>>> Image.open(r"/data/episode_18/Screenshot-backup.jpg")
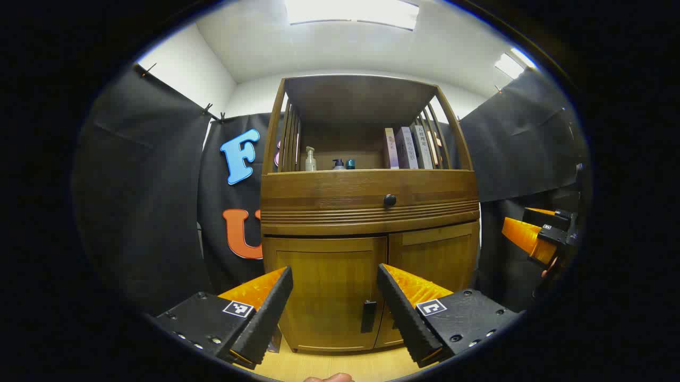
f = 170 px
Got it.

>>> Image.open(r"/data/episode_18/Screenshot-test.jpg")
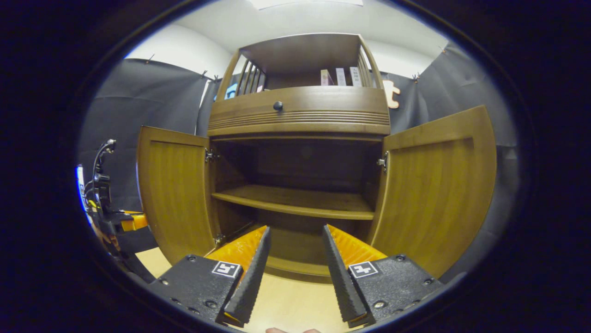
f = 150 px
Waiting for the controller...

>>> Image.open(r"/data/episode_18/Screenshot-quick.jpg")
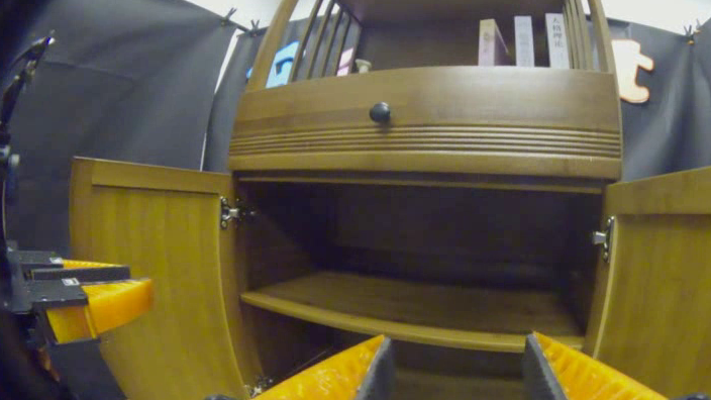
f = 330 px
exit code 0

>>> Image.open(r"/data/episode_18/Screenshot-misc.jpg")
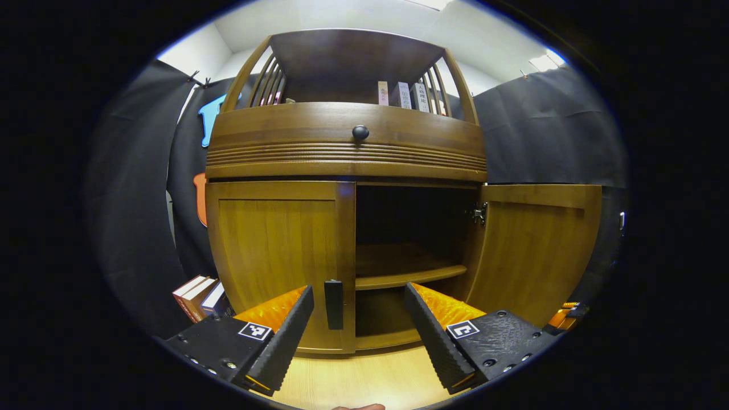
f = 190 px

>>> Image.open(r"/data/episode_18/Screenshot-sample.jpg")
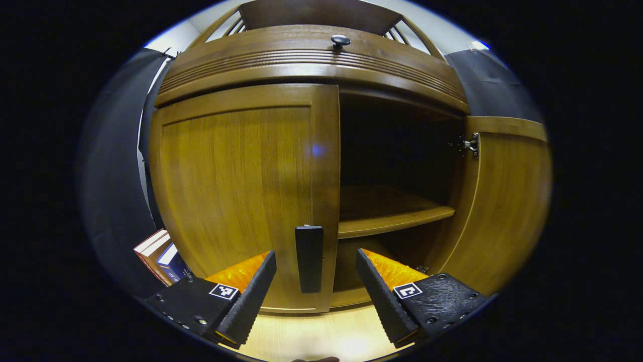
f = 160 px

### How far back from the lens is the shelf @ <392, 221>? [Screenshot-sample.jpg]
Its depth is about 22.0 centimetres.

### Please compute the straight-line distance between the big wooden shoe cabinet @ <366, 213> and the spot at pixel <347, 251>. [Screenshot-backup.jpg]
Roughly 9.8 centimetres.

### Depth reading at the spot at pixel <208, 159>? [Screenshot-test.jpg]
Roughly 42.5 centimetres from the viewpoint.

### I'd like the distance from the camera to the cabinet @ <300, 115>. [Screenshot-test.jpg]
Estimated at 34.4 centimetres.

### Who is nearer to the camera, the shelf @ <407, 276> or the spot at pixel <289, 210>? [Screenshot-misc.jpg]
The spot at pixel <289, 210> is in front.

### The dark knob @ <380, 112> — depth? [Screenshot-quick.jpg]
Depth: 36.5 centimetres.

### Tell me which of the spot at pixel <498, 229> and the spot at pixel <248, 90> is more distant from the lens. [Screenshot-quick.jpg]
The more distant is the spot at pixel <498, 229>.

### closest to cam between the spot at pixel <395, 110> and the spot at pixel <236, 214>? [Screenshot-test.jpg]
The spot at pixel <236, 214> is in front.

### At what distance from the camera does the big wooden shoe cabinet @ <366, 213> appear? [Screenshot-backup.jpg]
33.8 centimetres or so.

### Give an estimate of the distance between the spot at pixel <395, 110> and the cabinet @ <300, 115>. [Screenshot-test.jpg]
Roughly 88.1 centimetres.

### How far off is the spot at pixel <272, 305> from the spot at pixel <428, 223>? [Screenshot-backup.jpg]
About 35.1 centimetres apart.

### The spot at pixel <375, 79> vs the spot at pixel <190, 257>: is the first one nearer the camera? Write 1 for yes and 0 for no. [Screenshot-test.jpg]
0

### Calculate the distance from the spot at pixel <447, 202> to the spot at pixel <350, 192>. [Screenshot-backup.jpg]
approx 23.9 centimetres

